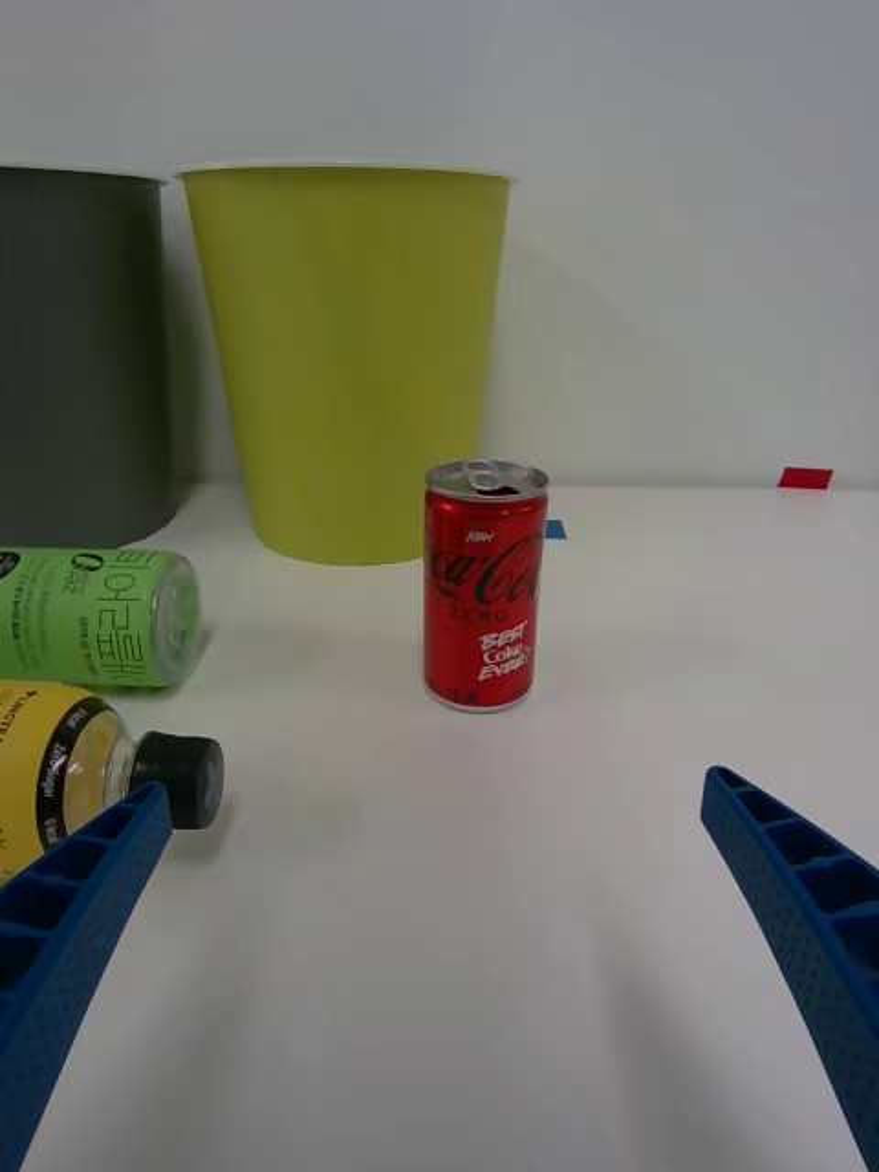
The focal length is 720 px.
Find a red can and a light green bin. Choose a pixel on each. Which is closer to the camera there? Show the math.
Red can: pixel (484, 583), depth ≈ 29.6 cm
Light green bin: pixel (350, 358), depth ≈ 40.5 cm
Compare the depths: 29.6 < 40.5
Answer: red can
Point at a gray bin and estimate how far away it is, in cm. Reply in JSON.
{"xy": [83, 368], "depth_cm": 43.2}
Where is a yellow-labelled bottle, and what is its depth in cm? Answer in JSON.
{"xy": [63, 773], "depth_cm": 21.9}
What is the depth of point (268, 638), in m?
0.388
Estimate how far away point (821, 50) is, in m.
0.489
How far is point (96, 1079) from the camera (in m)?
0.185
